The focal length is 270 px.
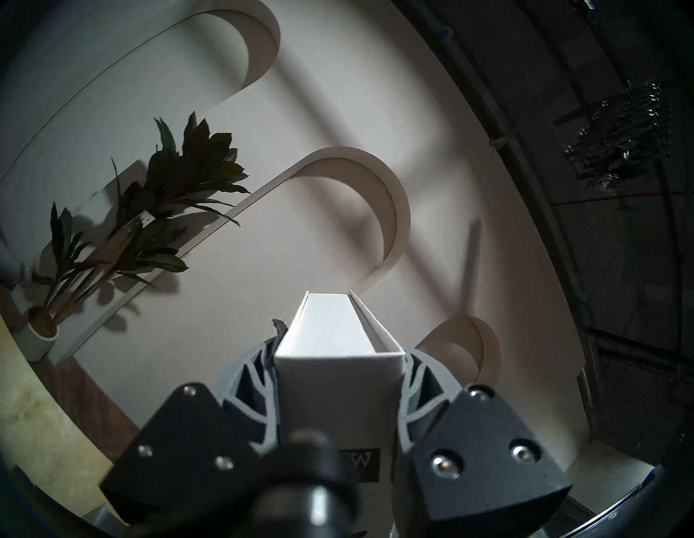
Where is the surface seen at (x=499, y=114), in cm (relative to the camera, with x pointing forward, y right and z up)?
(166.4, 112.6, 107.6)

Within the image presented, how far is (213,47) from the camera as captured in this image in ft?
4.53

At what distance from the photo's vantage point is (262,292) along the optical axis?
5.094 ft

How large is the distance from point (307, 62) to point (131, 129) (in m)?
1.08

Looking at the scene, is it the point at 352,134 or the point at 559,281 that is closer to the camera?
the point at 352,134

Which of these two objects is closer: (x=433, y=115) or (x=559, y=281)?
(x=433, y=115)

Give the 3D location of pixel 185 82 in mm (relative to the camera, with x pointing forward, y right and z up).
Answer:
(1357, -911, 1093)

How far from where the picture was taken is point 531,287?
1.86 meters

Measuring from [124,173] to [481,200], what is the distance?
2.10m

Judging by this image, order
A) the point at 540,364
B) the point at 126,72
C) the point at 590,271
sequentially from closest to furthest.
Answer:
the point at 126,72 → the point at 540,364 → the point at 590,271

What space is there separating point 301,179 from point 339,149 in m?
0.29

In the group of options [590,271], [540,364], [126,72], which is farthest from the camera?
[590,271]

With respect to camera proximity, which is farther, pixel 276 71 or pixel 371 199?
pixel 371 199

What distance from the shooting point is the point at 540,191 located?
1814 millimetres

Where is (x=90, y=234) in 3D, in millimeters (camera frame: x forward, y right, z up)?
(1127, -1252, 165)

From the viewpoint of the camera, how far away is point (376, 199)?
67.28 inches

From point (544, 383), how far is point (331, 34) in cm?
304.2

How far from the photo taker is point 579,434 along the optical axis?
257.0 cm

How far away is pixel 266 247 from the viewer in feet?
5.08

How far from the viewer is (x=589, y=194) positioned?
2.80m

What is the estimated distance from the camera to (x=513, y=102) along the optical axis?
113.01 inches

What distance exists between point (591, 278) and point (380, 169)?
13.611 ft

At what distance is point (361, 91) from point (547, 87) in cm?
261.3
